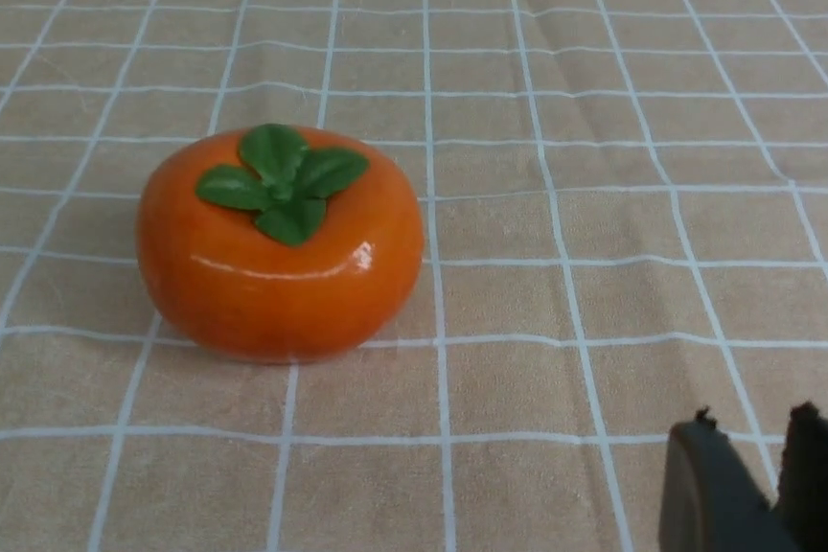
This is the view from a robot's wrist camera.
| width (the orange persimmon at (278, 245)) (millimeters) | 87 |
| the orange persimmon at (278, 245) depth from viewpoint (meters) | 0.250 |
